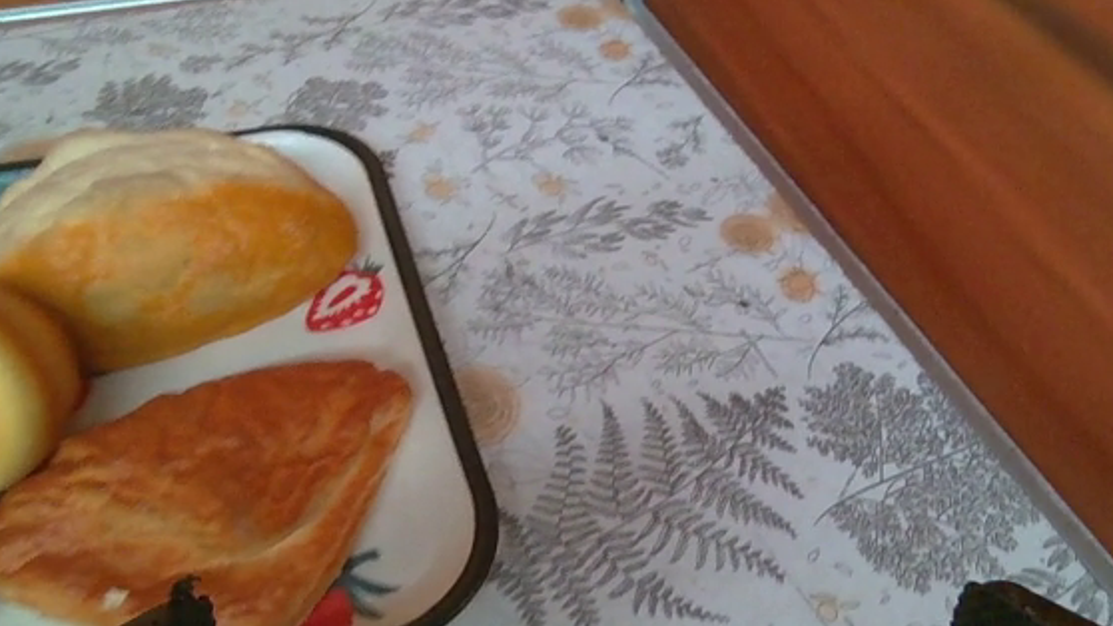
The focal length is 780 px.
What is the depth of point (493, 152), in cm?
41.4
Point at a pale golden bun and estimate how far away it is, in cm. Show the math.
Pixel: (166, 242)
Edges: (50, 148), (262, 322)
Apparent size = sqrt((262 - 50)^2 + (322 - 148)^2) = 274 px
Actual size: about 10.3 cm
Depth = focal length * actual size / apparent size = 780 * 10.3 / 274 = 29.3 cm
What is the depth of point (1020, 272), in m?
0.362
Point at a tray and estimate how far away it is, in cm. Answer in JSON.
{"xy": [419, 563], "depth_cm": 27.5}
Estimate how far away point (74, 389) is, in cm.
26.4
